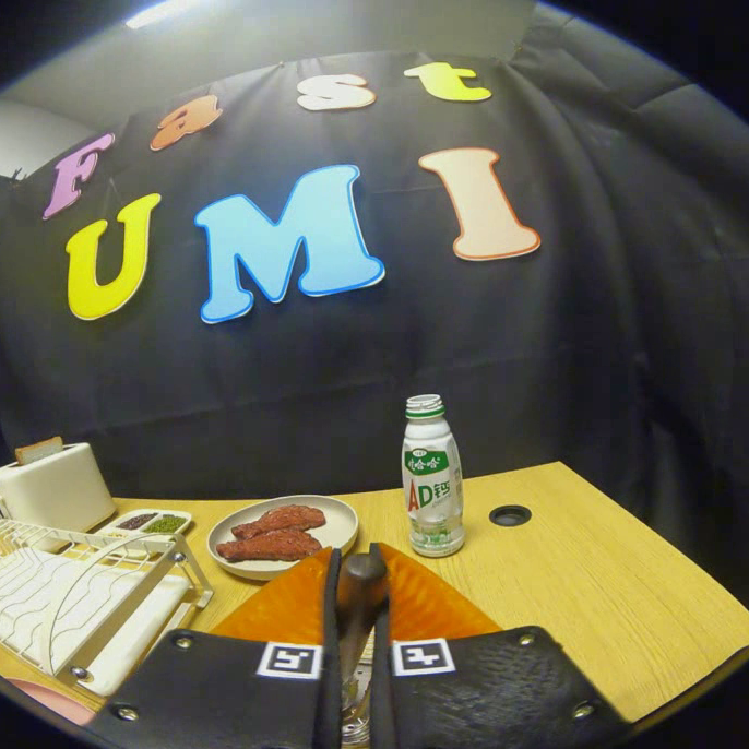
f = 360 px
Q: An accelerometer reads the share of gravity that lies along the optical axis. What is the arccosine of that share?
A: 85 deg.
